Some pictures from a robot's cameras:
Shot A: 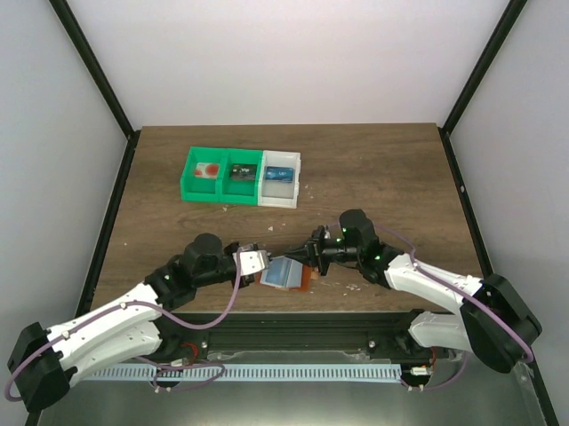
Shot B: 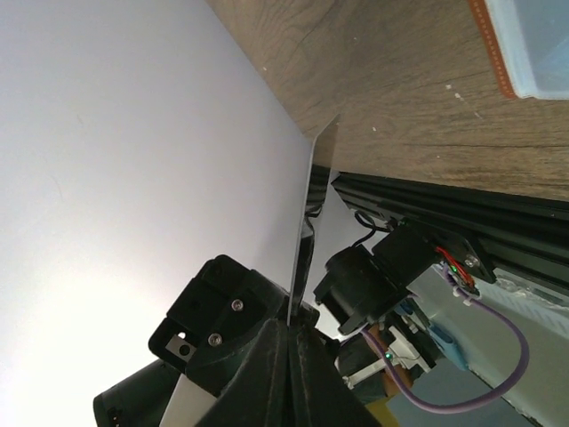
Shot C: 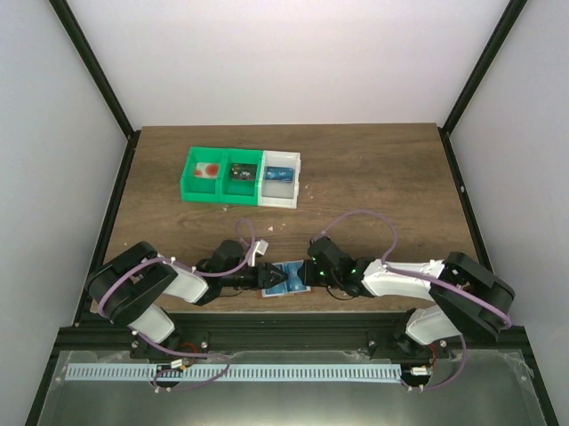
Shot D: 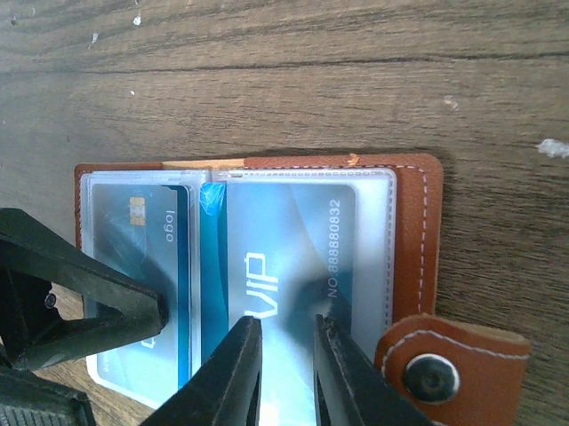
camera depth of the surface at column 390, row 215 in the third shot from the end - 489 mm
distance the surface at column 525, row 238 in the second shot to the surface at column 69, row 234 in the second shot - 694 mm
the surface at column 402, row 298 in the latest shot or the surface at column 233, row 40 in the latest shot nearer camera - the surface at column 402, row 298 in the latest shot
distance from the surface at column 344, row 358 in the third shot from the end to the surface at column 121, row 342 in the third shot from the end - 1230 mm
